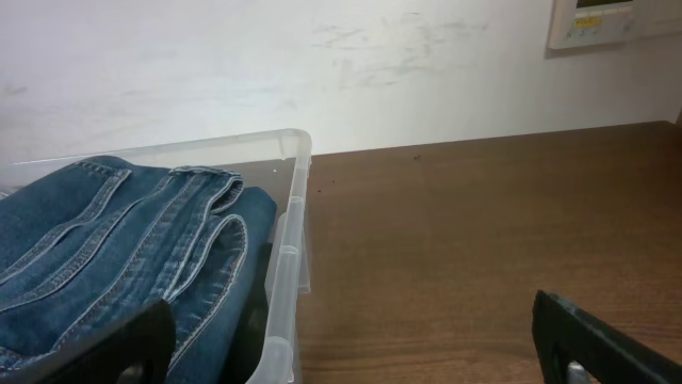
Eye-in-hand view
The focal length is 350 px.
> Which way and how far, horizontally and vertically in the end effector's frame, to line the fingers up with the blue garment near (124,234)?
0.153 metres left / 0.059 metres down
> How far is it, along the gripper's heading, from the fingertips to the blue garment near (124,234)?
0.137 metres
